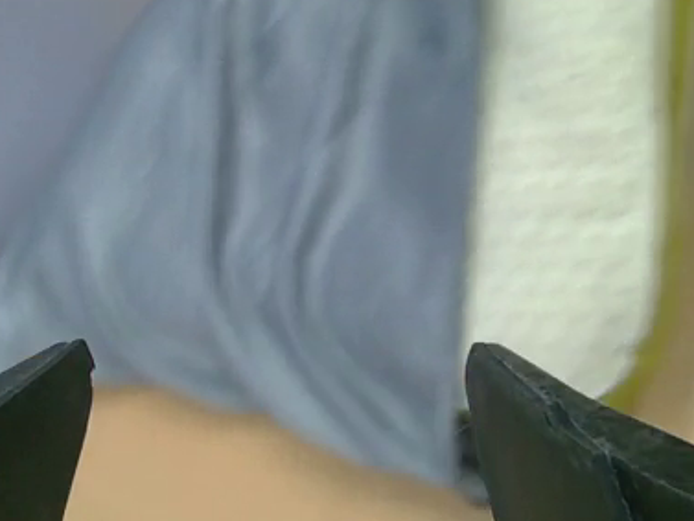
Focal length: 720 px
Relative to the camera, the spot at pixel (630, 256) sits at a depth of 33 centimeters.
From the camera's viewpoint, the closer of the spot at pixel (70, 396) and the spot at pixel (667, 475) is the spot at pixel (667, 475).
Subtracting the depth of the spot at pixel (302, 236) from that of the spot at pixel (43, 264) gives 14 centimeters.
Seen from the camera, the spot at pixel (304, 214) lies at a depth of 47 centimeters.
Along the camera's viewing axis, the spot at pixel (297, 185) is 49 centimeters out.
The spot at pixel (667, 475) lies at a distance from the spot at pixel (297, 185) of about 42 centimeters.
